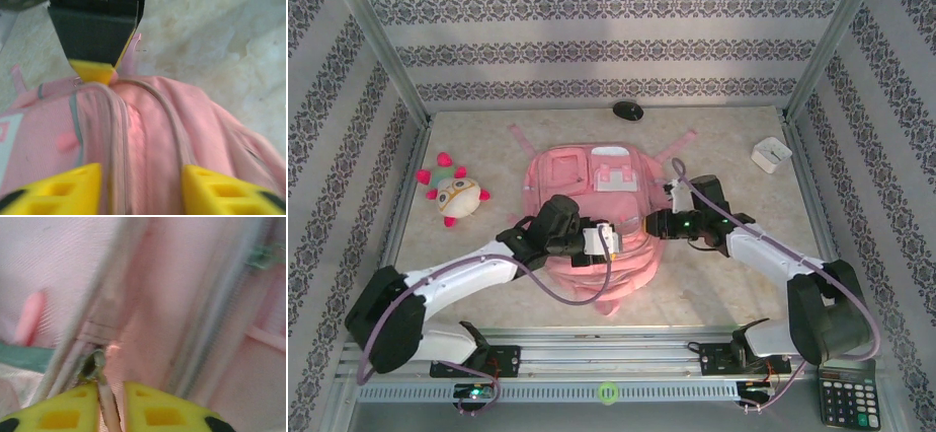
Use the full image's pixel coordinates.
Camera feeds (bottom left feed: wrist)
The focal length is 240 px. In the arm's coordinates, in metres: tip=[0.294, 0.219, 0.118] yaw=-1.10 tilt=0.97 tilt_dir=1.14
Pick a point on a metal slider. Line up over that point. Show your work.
Metal slider: at (93, 364)
Spot straight below the gripper: (155, 387)
Offset right in the image ≈ -0.008 m
Offset up in the image ≈ 0.011 m
Image right, in the arm's axes = (cos(yaw), sin(yaw)) = (cos(-1.10), sin(-1.10)) = (0.454, -0.891)
Image up, in the arm's axes = (-sin(yaw), cos(yaw)) = (0.891, 0.454)
Move = offset right × image right + offset up × image up = -0.008 × (0.454, -0.891) + 0.011 × (0.891, 0.454) = (0.006, 0.012) m
Target = tip + move = (0.294, 0.219) + (0.006, 0.012) = (0.300, 0.231) m
Distance to move = √(0.006² + 0.012²) = 0.013 m
Already lined up (within 0.02 m)? 0.013 < 0.02, so yes
